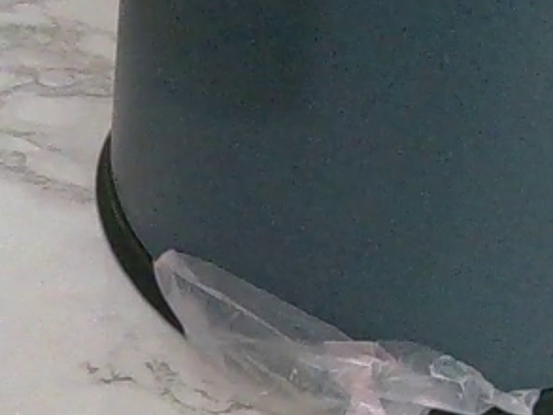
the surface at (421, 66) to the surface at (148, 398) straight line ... 13cm
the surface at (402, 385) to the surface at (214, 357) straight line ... 6cm
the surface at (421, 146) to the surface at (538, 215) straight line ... 4cm
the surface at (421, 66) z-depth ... 16cm
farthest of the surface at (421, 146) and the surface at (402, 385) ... The surface at (402, 385)
